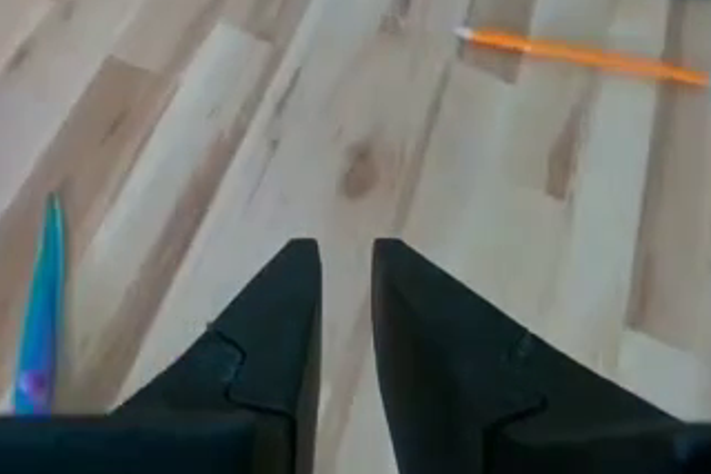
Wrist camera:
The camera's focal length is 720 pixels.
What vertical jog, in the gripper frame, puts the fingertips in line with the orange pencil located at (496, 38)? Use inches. 1.2 down
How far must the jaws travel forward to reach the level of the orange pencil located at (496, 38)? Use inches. 13.7
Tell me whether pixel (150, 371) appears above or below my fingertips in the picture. below
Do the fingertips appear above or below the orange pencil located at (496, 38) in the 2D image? below
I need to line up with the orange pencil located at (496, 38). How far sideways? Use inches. 4.7 right
